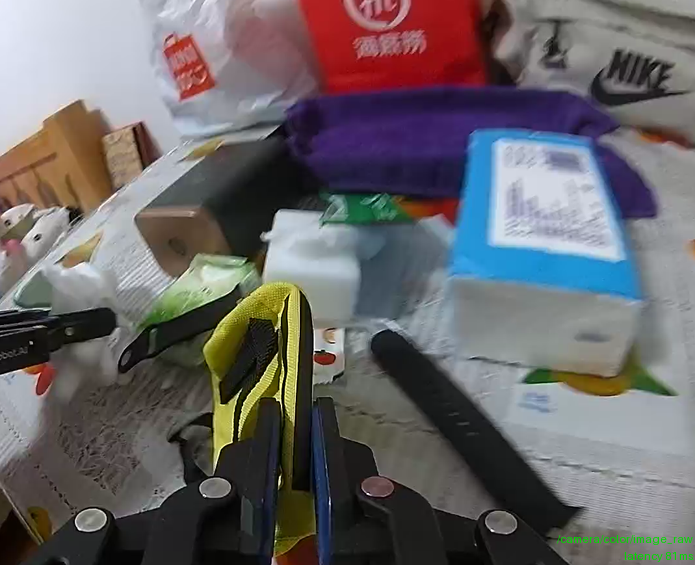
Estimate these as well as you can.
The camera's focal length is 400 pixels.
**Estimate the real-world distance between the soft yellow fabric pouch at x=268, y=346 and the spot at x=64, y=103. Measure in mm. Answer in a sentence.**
My estimate is 1223mm.

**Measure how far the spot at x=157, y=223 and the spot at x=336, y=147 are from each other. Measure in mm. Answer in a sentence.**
My estimate is 230mm.

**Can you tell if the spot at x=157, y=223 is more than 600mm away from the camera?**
no

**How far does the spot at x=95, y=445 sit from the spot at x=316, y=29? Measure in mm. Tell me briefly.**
Somewhere around 550mm.

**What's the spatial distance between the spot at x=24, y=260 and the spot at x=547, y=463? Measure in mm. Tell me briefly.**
Close to 1311mm.

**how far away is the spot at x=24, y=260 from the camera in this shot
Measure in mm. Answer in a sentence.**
The spot at x=24, y=260 sits about 914mm away.

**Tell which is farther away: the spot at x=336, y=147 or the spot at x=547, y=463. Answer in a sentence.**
The more distant is the spot at x=336, y=147.

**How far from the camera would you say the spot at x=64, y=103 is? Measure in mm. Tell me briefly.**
Depth: 878mm.

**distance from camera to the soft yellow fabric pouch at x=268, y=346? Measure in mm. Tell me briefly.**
About 139mm from the camera.

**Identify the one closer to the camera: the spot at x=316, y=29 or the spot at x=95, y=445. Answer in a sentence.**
It's the spot at x=95, y=445.

